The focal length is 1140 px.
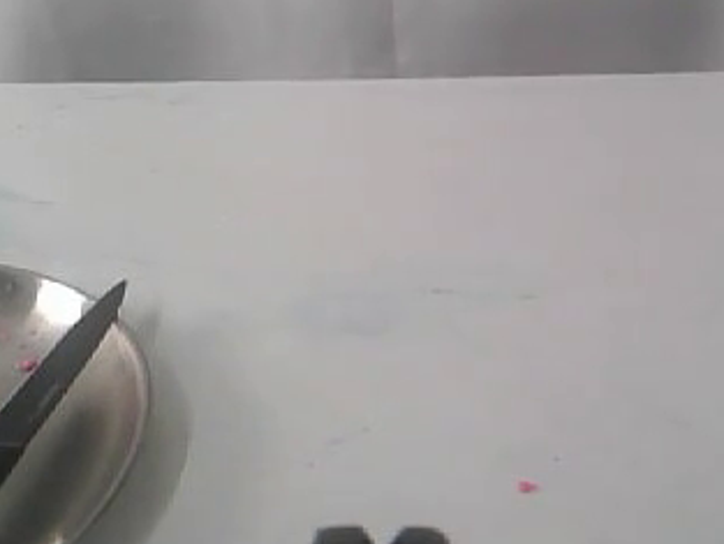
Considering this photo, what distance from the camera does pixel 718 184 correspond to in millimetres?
580

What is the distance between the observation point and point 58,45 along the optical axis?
2.695 feet

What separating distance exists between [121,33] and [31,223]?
0.876 ft

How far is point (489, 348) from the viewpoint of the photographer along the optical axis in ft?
1.530

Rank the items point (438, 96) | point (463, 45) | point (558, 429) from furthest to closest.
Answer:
point (463, 45) → point (438, 96) → point (558, 429)

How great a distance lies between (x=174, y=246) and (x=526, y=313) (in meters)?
0.179

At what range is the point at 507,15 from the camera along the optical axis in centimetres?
77.1

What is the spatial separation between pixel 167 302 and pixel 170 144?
178mm

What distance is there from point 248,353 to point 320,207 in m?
0.133

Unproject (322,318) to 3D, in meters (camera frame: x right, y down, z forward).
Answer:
(-0.017, 0.020, 0.492)

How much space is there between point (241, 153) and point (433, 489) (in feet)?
0.999

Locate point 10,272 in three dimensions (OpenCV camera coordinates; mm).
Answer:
(-159, 0, 517)

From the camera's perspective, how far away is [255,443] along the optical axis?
0.421m

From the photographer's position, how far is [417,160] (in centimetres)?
62.6

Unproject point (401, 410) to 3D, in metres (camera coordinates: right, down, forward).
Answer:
(0.015, 0.053, 0.433)

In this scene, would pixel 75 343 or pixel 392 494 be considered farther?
pixel 75 343

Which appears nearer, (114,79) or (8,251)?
(8,251)

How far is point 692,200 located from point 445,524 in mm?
261

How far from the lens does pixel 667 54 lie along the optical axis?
76.2 centimetres

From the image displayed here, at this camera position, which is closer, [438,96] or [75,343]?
[75,343]

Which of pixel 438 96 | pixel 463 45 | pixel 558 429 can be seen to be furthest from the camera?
pixel 463 45

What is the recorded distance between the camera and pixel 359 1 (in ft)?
2.578

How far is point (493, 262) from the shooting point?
1.727 feet
